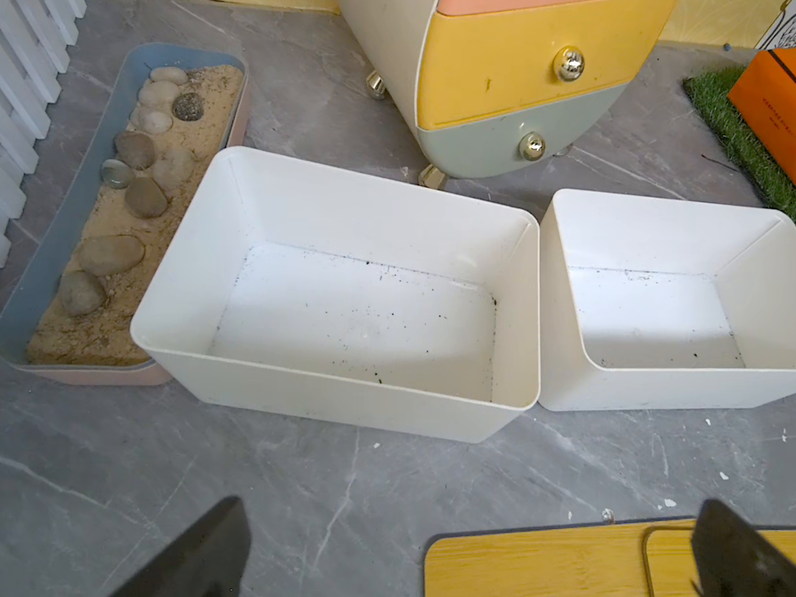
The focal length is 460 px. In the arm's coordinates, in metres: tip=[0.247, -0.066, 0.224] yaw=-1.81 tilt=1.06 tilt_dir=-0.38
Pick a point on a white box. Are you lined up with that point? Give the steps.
White box: at (340, 299)
Going straight down, the gripper lands at: (377, 560)
Error right in the image: about -0.044 m
Error up in the image: about 0.162 m
Image right, in the arm's axes = (cos(yaw), sin(yaw)) = (cos(-1.81), sin(-1.81)) = (-0.237, -0.972)
Image up, in the arm's axes = (-sin(yaw), cos(yaw)) = (0.972, -0.237)
Move = error right * image right + error up * image up = -0.044 * (-0.237, -0.972) + 0.162 * (0.972, -0.237) = (0.168, 0.004) m
Goal = tip + move = (0.247, -0.066) + (0.168, 0.004) = (0.415, -0.062) m
Length of the move = sqrt(0.168^2 + 0.004^2) = 0.168 m
Lined up (within 0.02 m)? 0.168 >= 0.02, so no
